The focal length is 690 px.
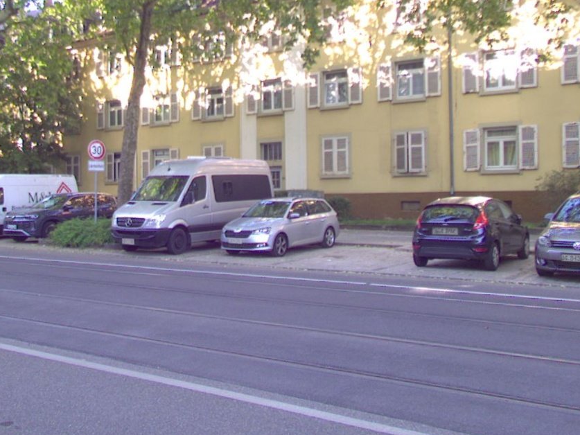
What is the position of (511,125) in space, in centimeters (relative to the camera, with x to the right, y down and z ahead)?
(812, -338, 2693)

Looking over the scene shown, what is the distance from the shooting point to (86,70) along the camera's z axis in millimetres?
38605

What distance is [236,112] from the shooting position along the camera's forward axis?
33.3 meters

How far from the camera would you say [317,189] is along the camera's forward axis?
31.2 metres

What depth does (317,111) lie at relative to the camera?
31.0 metres

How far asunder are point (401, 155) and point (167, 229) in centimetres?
1388

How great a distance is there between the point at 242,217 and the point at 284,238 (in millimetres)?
1575

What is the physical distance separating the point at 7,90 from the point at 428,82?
23.5 meters

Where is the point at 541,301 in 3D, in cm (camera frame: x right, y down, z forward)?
(327, 107, 976)

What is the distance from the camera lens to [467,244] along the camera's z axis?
47.5ft

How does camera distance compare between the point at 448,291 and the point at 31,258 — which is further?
the point at 31,258

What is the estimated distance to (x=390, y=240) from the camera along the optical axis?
21.7 meters

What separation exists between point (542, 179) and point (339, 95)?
29.8 feet

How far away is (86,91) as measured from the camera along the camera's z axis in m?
38.7

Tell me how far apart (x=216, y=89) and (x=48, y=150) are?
443 inches

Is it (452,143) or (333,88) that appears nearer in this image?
(452,143)

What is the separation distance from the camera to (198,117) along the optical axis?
113ft

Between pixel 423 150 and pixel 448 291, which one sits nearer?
pixel 448 291

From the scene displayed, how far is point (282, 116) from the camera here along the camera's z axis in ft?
105

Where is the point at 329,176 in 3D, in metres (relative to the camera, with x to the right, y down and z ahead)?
(1.66, -1.77, 30.80)

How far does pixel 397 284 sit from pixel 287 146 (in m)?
20.4

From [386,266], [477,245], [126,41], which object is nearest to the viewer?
[477,245]

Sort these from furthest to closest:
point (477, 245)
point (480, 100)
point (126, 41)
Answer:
point (480, 100) > point (126, 41) > point (477, 245)
